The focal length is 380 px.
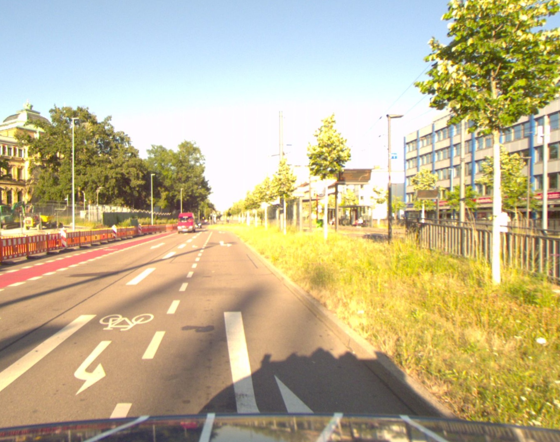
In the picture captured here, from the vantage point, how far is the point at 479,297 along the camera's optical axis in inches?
273

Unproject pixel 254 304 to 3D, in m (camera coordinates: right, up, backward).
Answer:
(-0.55, -1.59, -7.19)

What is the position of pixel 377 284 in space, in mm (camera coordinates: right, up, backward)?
(1714, -1195, -7430)

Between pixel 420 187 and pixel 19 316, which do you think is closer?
pixel 19 316

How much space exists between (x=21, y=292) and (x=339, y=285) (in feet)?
25.0

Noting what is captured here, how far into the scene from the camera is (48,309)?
6.56 metres

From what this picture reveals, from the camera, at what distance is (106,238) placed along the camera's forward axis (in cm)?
2747

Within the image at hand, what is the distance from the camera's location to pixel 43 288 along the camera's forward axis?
8856mm

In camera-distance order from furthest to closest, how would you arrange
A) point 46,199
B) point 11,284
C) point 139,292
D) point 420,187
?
1. point 46,199
2. point 420,187
3. point 11,284
4. point 139,292

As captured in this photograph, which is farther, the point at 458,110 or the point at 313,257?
the point at 313,257

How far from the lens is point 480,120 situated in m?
6.84

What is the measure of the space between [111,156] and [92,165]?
5.22 meters

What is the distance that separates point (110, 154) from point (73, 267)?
6865 centimetres

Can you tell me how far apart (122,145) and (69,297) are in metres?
64.9

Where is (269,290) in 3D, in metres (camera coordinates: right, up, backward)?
(-0.32, -1.56, -8.56)

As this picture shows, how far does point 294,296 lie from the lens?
24.3ft

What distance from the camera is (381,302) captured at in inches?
276

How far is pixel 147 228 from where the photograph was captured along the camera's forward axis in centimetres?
4444

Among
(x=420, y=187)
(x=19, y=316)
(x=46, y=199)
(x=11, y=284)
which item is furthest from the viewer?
(x=46, y=199)

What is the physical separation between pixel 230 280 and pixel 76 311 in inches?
162

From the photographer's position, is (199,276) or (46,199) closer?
(199,276)

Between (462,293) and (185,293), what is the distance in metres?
5.32

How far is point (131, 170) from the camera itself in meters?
68.3
